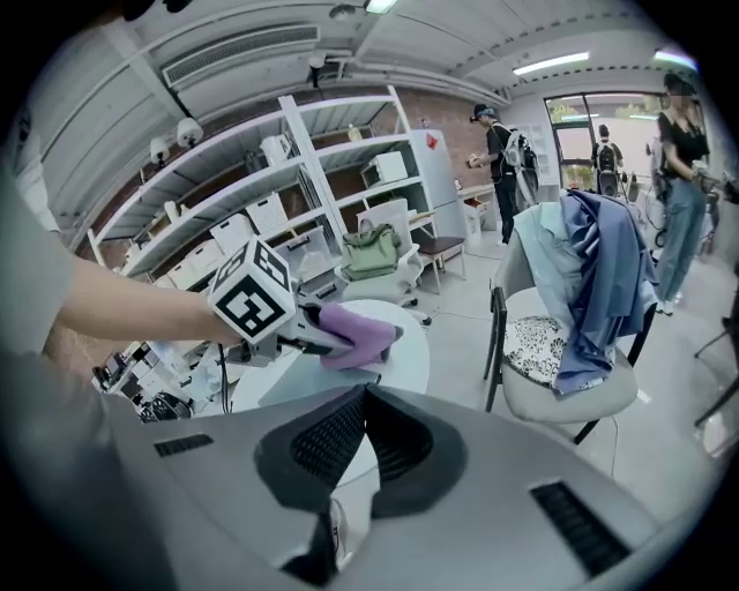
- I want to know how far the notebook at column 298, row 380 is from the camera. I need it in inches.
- Depth: 12.7 inches.
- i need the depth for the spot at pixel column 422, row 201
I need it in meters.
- The depth is 1.651 meters.
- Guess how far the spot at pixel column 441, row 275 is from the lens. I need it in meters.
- That's 1.811 meters.
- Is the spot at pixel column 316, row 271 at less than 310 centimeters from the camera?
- Yes.
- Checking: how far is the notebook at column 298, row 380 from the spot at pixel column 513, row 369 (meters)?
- roughly 0.543 meters
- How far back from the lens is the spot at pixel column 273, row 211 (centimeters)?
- Somewhere near 108.3 centimeters.
